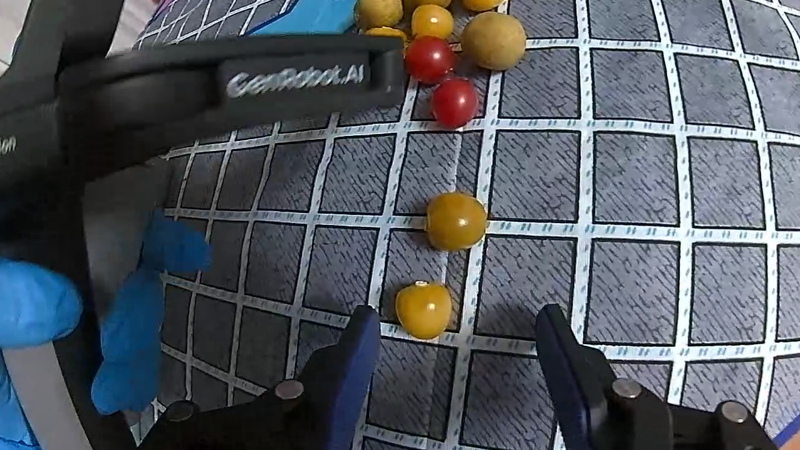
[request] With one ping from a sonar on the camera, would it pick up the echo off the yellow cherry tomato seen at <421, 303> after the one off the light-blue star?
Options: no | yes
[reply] no
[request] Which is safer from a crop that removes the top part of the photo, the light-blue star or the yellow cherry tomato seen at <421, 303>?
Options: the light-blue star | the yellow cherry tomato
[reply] the yellow cherry tomato
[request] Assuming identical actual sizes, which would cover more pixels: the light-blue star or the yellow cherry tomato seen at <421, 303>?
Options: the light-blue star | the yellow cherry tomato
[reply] the yellow cherry tomato
